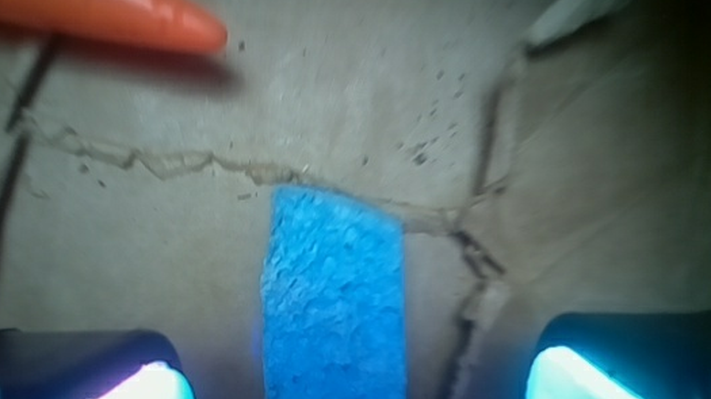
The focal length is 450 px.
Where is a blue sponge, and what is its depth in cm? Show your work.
Position in the image: (333, 279)
Edges: (264, 355), (404, 353)
Apparent span = √((404 − 264)² + (355 − 353)²) = 140 px
True span ≈ 2.9 cm
Depth = focal length × true span ÷ apparent span = 450 × 2.9 ÷ 140 = 9.3 cm
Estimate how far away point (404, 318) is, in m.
0.097
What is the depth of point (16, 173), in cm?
9.6
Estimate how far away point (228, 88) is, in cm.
10.0
